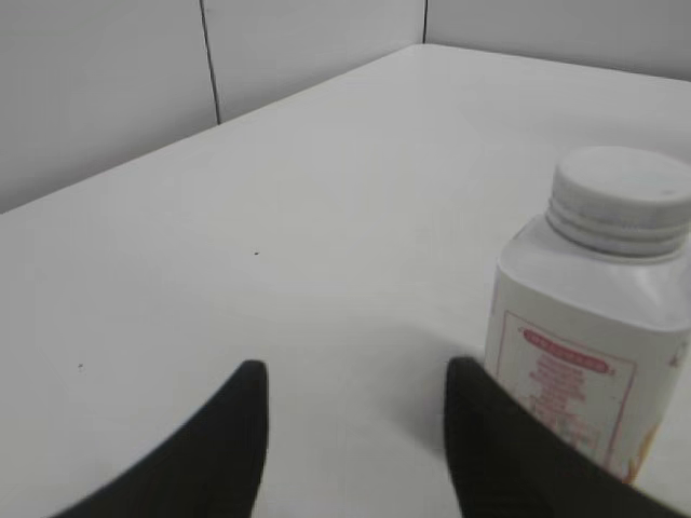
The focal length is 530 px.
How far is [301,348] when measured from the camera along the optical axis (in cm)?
29.4

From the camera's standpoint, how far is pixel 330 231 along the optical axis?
39.1cm
